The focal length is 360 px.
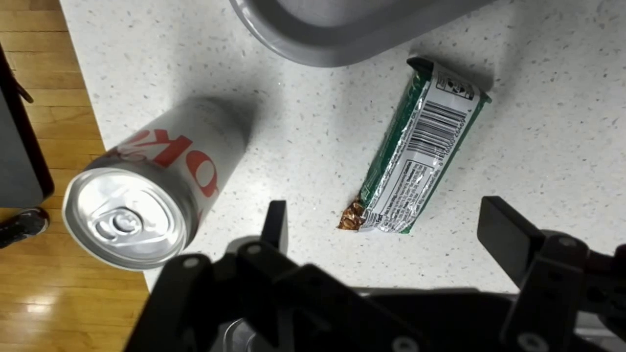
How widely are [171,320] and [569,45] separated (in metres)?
0.24

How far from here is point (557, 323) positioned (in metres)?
0.07

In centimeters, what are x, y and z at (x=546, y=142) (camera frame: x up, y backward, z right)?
(2.0, -23.4, 15.1)

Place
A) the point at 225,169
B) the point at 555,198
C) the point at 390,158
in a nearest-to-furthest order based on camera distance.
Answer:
1. the point at 225,169
2. the point at 390,158
3. the point at 555,198

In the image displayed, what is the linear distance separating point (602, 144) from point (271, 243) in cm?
23.3

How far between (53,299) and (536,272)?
2.15 m

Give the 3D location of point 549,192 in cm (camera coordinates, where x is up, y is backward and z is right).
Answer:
(-1.4, -25.0, 16.3)

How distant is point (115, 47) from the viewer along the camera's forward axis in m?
0.23

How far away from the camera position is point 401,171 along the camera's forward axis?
225mm

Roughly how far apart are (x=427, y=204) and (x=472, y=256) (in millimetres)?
62

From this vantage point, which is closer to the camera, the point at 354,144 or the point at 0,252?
the point at 354,144

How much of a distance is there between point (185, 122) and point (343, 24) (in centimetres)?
10.6

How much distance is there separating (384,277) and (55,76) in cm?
133.0

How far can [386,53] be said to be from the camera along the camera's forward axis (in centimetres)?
21.7

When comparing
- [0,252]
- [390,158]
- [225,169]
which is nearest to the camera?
[225,169]

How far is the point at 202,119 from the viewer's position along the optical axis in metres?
0.20

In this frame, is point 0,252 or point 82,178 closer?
point 82,178

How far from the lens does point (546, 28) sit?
0.669ft

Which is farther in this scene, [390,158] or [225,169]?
[390,158]

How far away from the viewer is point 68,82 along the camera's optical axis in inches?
46.45

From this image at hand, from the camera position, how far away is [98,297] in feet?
5.46

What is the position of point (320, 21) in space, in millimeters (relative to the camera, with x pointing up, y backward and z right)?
(88, -209, 2)

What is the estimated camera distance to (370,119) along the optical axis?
0.775 feet
